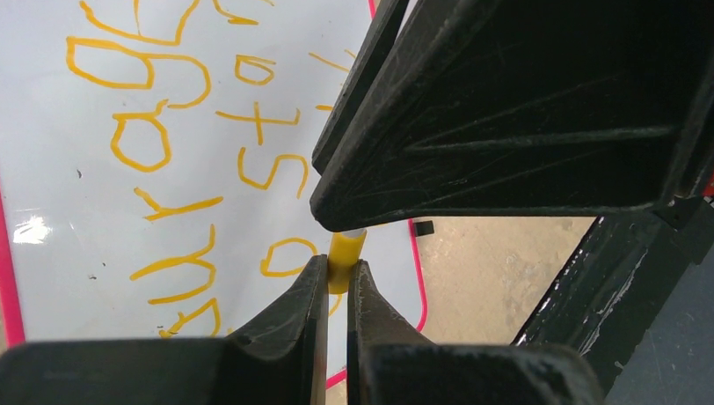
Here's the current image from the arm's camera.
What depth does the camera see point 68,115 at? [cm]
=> Looks like 18.5 centimeters.
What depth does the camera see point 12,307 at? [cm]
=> Looks like 16.4 centimeters.
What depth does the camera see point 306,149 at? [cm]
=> Looks like 28.1 centimeters.
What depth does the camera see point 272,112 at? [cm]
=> Looks like 26.5 centimeters.
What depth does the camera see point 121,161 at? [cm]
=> Looks like 19.9 centimeters.
